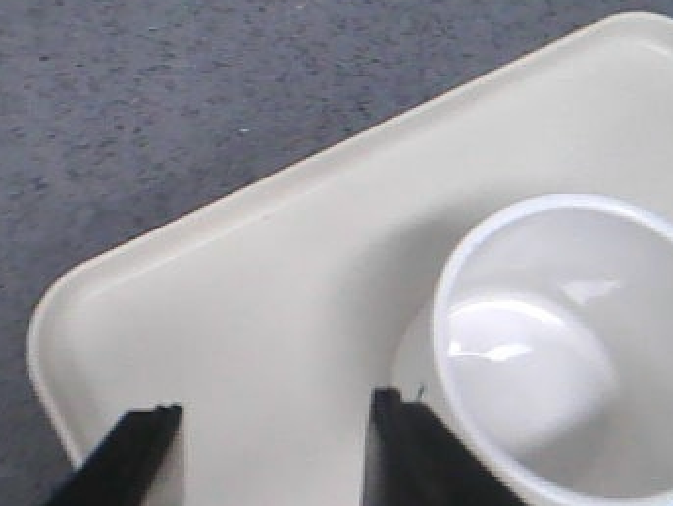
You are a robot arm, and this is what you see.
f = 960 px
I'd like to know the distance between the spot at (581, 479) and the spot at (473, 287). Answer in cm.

7.7

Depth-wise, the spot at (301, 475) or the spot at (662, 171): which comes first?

spot at (301, 475)

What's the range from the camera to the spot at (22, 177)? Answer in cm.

36.4

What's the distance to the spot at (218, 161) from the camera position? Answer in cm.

37.8

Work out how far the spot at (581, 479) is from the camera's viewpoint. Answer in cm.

33.3

